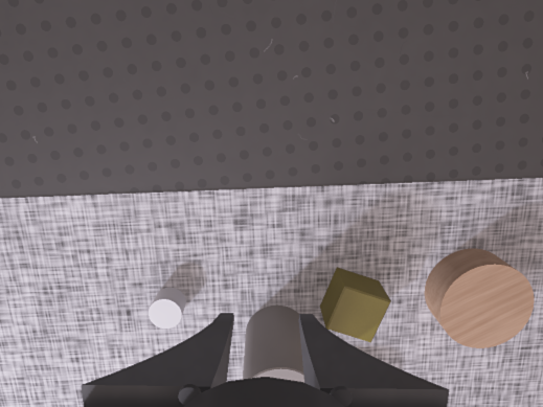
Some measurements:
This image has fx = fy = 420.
Q1. Please tell me the depth of the cylinder at [273, 344] as seen from the camera. A rough figure will do.
A1. 0.23 meters

Q2. Kindly provide the distance between the surface at [360, 247] and the cap at [167, 308]. A rough figure will do.
A2. 0.13 meters

Q3. the cube at [354, 304] further than 0.5 meters from cam
Return a boolean.
A3. false

